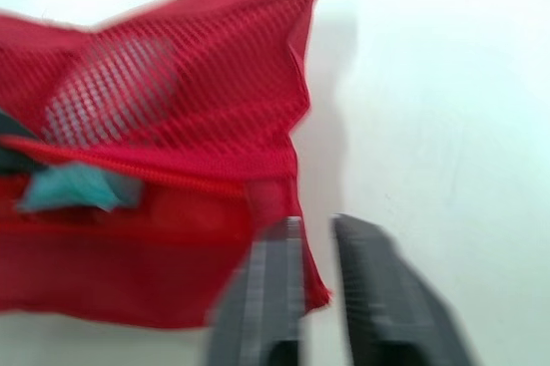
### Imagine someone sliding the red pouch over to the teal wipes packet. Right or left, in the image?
Left

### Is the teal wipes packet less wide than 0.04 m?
Yes

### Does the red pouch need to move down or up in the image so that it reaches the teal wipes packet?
Down

